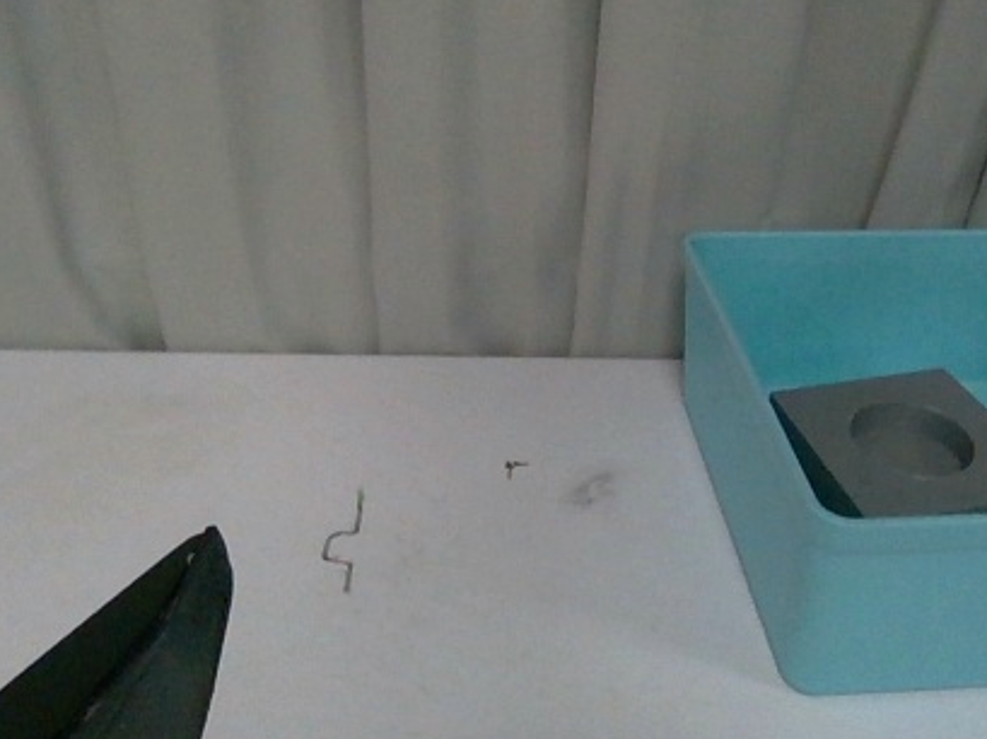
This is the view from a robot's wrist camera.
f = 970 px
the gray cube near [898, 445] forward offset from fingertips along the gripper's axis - 0.265 meters.
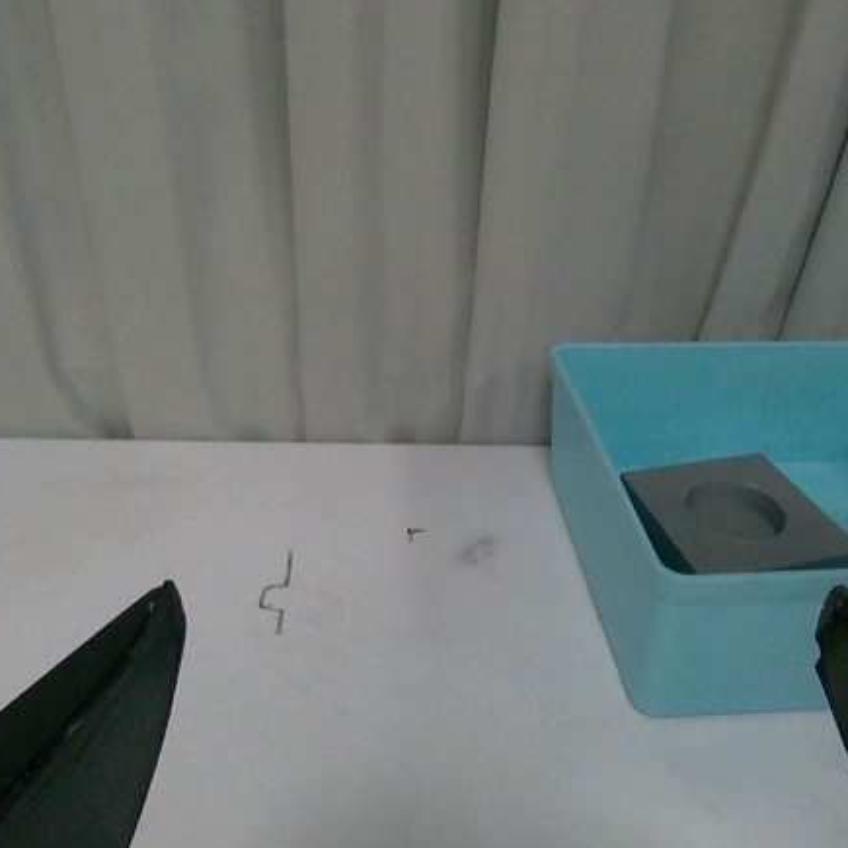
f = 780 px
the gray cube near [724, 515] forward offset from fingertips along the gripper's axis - 0.265 meters.
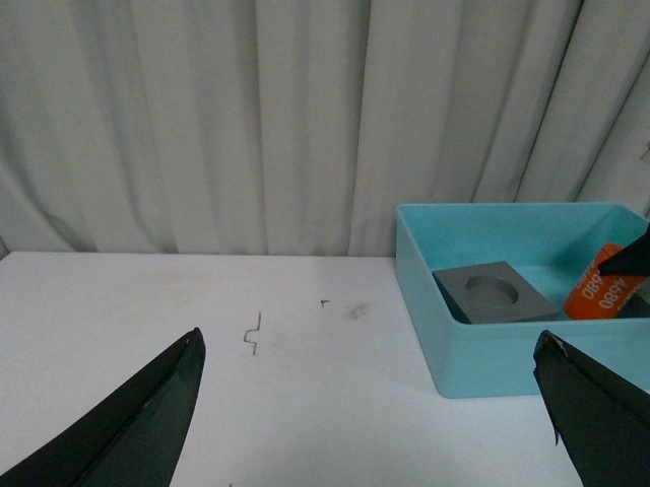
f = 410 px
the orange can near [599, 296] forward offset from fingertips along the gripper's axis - 0.258 meters.
